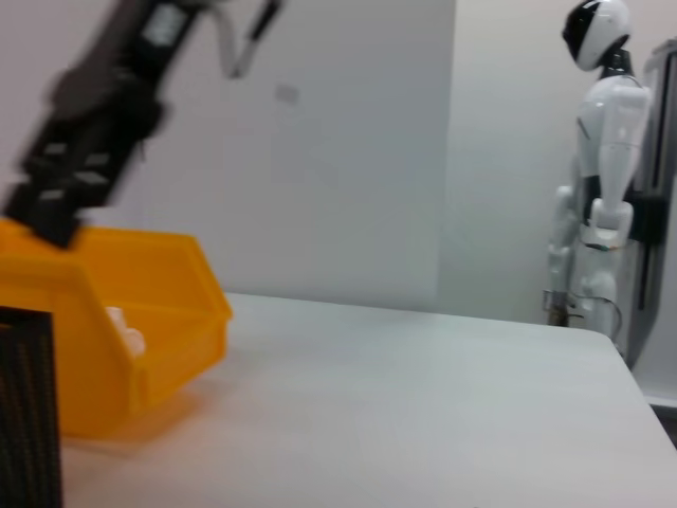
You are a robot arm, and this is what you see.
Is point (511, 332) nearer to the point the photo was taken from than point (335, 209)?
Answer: Yes
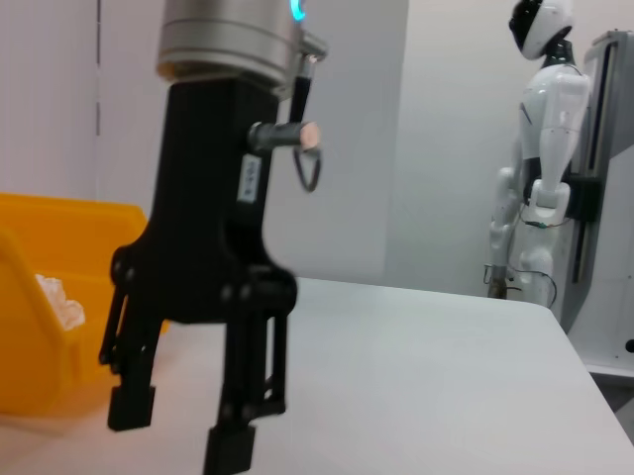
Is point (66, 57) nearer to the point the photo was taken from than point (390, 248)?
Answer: Yes
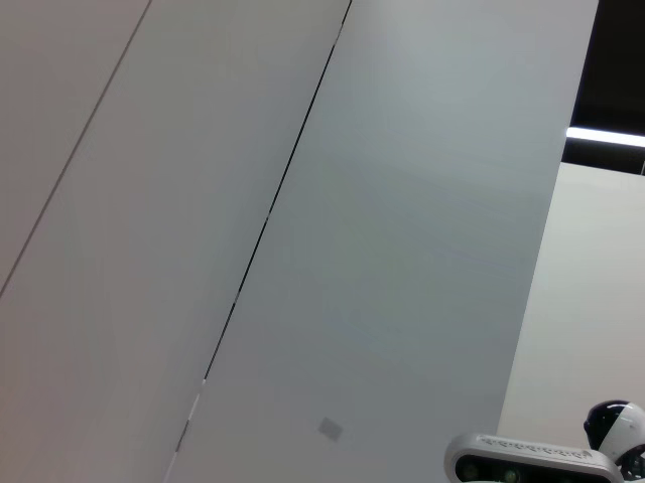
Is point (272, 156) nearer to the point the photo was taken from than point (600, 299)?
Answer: Yes
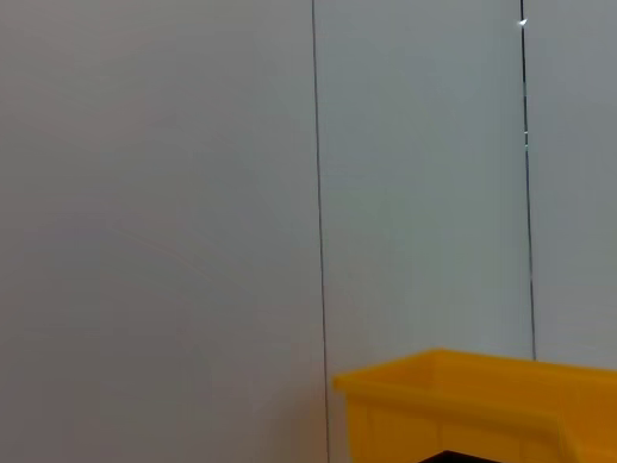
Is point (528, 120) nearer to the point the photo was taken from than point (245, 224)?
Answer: No
